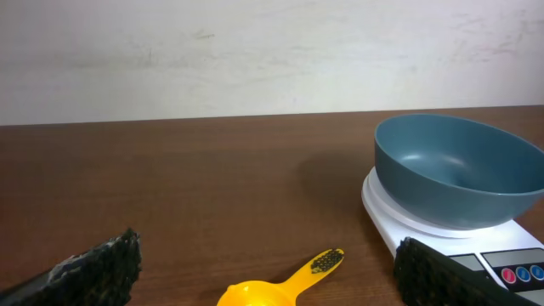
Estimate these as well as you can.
Which way should the gripper drift, left or right, to steer clear of the scale at [499, 251]? Answer: Left
If you faced the camera, which of your ears, right or left, would be nearer to the bowl at [460, 170]? Answer: Left
